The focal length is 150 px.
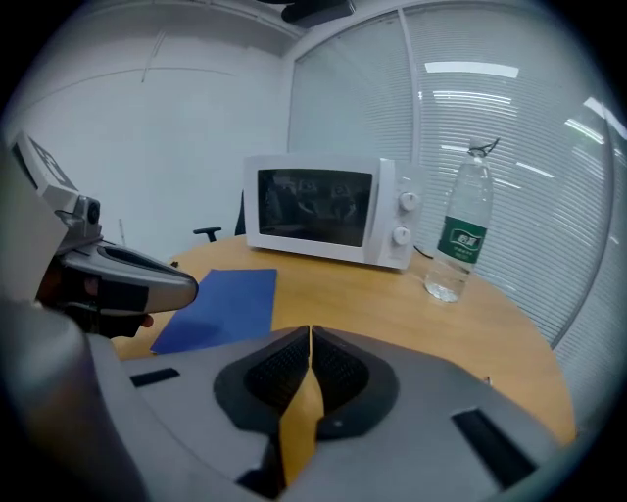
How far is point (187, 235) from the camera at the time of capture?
1.074 m

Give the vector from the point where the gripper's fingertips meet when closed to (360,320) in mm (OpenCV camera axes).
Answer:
(77, 45, 93)

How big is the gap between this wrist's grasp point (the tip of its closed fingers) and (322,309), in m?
0.119

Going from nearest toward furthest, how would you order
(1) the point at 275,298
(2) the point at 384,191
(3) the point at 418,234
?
(1) the point at 275,298, (2) the point at 384,191, (3) the point at 418,234

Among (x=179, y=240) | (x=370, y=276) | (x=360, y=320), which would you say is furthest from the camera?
(x=179, y=240)

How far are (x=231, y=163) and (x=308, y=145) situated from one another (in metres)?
0.694

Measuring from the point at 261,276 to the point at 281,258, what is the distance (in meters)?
0.103

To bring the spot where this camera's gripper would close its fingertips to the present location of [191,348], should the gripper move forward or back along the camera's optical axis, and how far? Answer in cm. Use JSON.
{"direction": "forward", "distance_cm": 1.9}

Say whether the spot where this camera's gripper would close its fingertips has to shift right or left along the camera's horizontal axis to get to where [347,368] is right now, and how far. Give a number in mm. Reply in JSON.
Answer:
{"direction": "right", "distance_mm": 25}

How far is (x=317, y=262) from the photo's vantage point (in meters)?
0.371

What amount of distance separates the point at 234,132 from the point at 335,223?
143.2 centimetres

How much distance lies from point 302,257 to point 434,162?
2.473ft

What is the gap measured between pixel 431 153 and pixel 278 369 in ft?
2.973

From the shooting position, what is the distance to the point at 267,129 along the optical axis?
117.9cm

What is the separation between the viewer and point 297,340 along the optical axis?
0.288ft

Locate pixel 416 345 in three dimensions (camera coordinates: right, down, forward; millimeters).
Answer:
(138, 122, 152)

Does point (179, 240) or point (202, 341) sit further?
point (179, 240)

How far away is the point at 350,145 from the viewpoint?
81.8 cm

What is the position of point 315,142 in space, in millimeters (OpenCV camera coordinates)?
(31, -856, 994)

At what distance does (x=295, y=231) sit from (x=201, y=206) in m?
1.219

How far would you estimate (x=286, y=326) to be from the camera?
7.12 inches

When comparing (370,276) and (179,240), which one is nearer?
(370,276)

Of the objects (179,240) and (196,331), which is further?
(179,240)

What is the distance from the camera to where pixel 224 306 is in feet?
0.652

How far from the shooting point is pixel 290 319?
19.5cm

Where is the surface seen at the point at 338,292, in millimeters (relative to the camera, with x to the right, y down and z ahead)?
(48, 72, 260)

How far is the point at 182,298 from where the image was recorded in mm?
93
